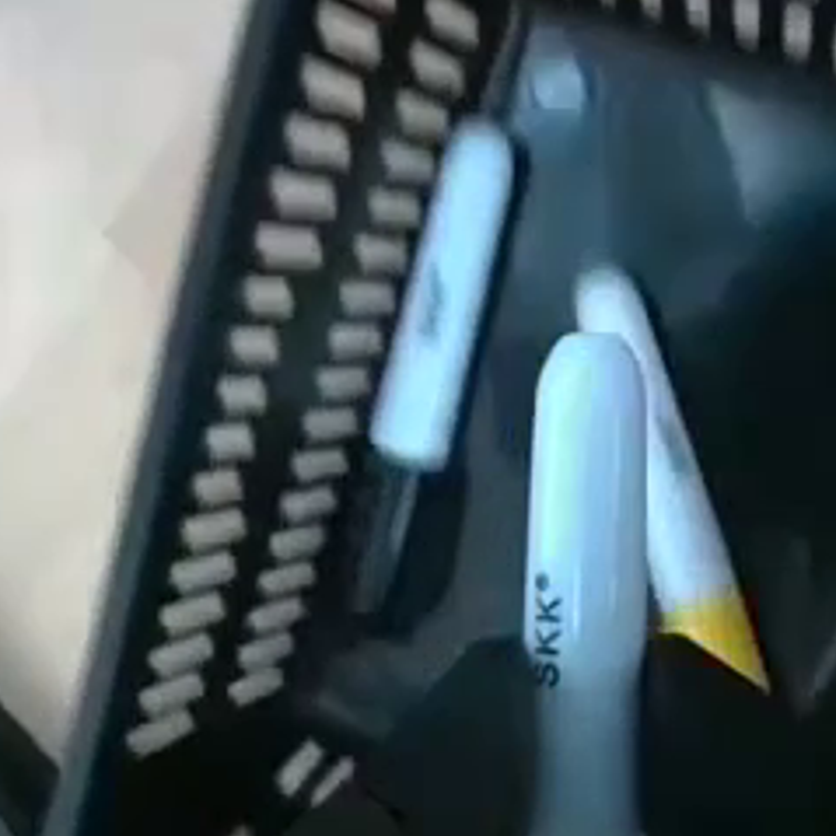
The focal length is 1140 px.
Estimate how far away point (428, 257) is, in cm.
17.6
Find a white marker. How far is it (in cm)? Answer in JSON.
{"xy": [452, 274], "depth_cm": 17.5}
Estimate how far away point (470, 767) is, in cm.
7.7
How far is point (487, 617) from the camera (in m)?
0.195
